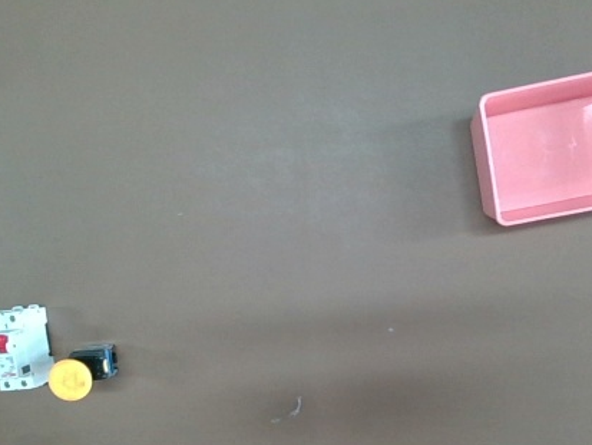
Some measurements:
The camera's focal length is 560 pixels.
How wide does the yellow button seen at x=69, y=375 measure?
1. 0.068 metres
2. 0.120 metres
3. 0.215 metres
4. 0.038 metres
4
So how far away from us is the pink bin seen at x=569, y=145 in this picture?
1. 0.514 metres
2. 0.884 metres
1
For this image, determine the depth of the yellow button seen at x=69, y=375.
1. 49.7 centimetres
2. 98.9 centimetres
1
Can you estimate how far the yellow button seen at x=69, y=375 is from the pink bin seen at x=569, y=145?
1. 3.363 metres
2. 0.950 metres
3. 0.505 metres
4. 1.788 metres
3
